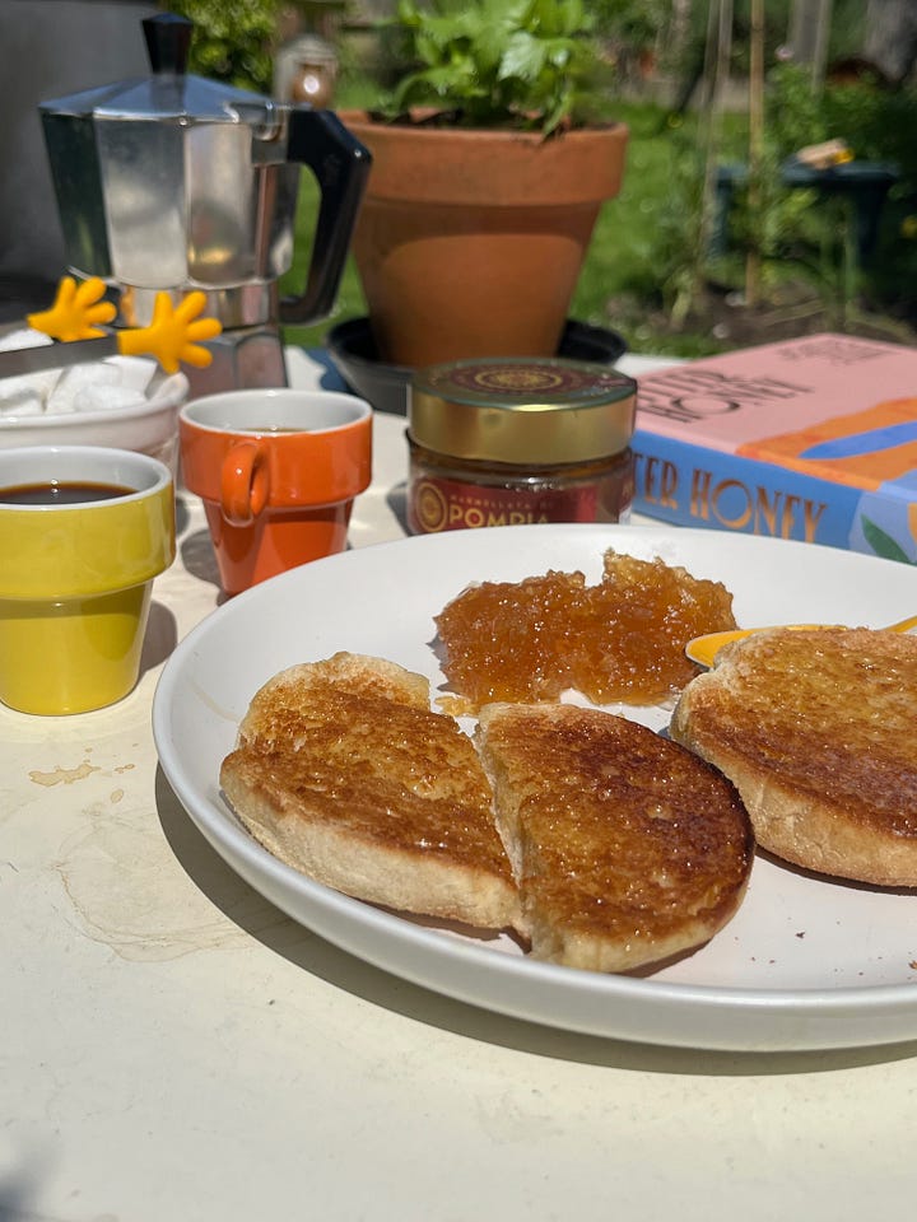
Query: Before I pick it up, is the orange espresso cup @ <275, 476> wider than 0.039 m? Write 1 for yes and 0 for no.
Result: 1
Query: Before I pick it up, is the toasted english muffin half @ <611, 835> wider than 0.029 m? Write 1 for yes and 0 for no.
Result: 1
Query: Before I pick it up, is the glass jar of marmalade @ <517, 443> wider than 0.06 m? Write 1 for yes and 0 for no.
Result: 1
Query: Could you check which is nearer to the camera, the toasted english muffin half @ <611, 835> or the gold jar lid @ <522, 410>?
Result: toasted english muffin half
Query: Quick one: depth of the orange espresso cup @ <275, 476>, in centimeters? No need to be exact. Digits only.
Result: 60
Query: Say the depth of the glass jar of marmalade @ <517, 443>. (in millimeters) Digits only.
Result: 609
